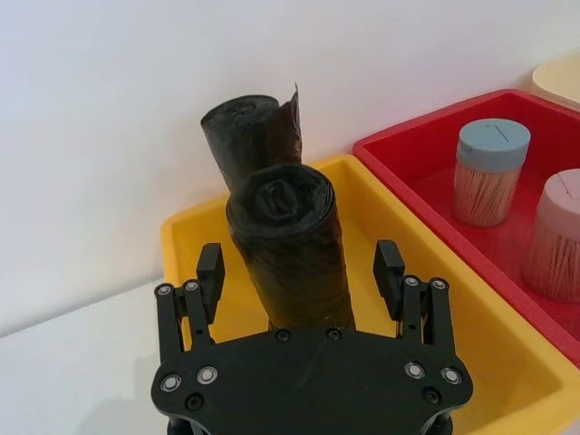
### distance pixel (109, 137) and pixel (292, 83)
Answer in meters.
0.148 m

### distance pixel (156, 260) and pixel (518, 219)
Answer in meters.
0.334 m

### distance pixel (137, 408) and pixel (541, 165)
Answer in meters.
0.406 m

